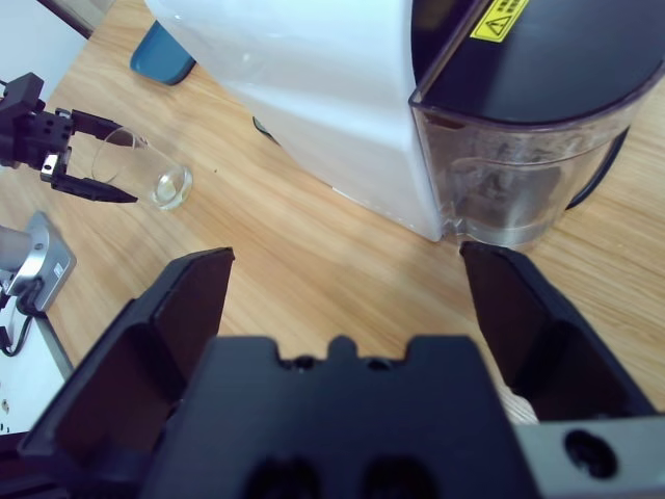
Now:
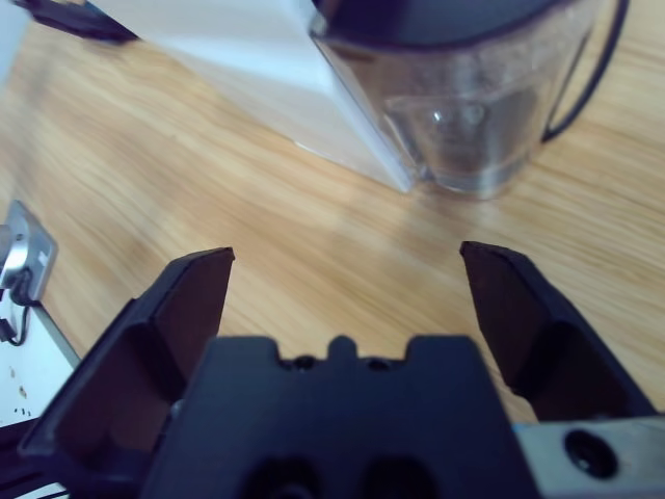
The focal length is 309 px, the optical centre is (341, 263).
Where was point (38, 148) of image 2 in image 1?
[74, 165]
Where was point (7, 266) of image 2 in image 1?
[20, 274]
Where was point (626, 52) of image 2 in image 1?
[634, 141]
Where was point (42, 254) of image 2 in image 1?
[58, 265]
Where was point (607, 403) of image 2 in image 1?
on the gripper
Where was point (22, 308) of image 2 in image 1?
[24, 317]
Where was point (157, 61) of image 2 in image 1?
[207, 105]
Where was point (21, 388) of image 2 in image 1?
[4, 401]
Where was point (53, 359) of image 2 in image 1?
[47, 373]
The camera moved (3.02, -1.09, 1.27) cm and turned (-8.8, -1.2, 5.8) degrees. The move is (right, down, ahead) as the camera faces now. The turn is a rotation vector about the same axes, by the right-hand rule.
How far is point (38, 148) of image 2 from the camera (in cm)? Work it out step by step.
Match in image 1: (74, 165)
Lens distortion: too large to triangulate
Estimated depth: about 51.8 cm
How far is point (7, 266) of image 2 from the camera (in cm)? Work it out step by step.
Match in image 1: (20, 274)
Lens distortion: too large to triangulate
Estimated depth: about 45.5 cm
